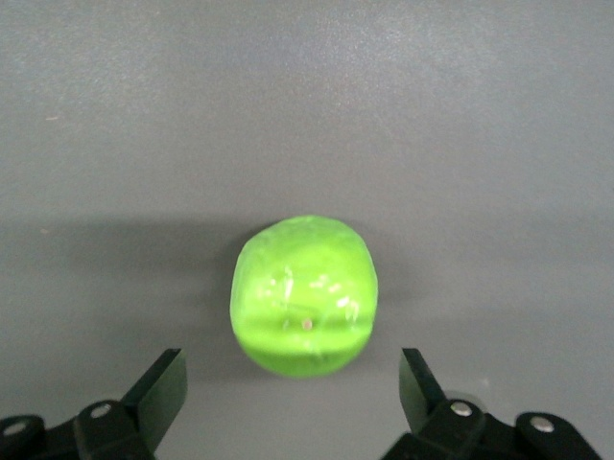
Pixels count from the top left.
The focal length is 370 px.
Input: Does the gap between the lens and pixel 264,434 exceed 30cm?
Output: No.
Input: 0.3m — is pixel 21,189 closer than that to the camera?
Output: Yes.
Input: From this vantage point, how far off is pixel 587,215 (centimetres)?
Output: The depth is 21.8cm.
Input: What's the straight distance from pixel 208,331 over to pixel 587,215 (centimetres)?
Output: approx 23.5cm
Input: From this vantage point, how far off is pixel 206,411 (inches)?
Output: Around 9.0in.
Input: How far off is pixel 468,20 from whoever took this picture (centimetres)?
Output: Roughly 19.2cm from the viewpoint.
